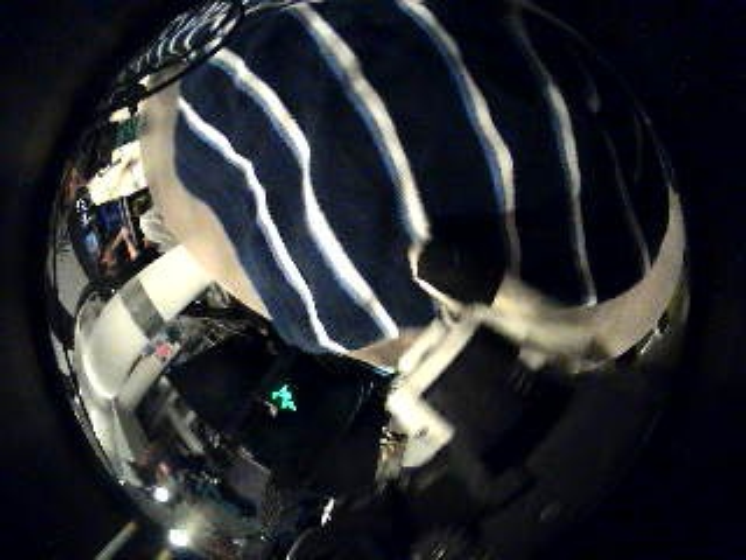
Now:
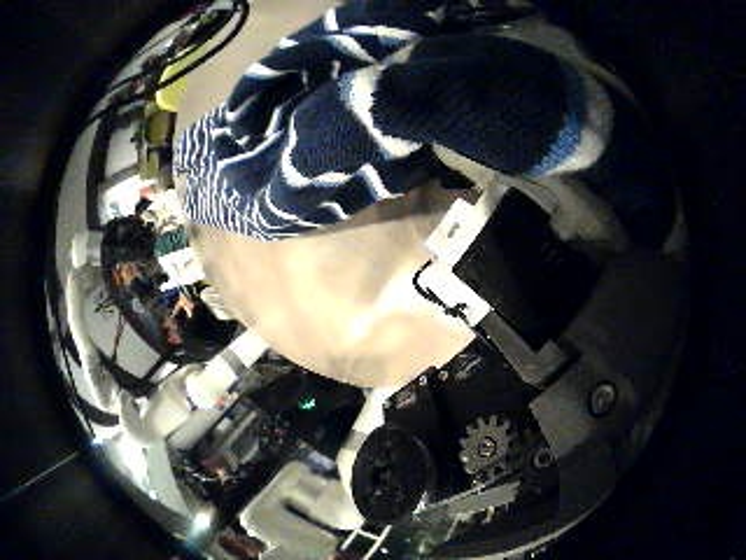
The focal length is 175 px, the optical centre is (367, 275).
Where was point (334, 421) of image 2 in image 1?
[330, 427]
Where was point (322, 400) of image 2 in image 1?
[305, 389]
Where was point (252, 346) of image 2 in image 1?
[177, 278]
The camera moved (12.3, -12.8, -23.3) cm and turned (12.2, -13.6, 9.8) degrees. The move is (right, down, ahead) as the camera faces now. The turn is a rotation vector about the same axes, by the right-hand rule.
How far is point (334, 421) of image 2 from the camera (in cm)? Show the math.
Match in image 1: (330, 427)
Lens distortion: too large to triangulate
Depth by eye ≈ 39.5 cm
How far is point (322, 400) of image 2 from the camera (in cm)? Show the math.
Match in image 1: (305, 389)
Lens distortion: too large to triangulate
Depth by eye ≈ 44.1 cm
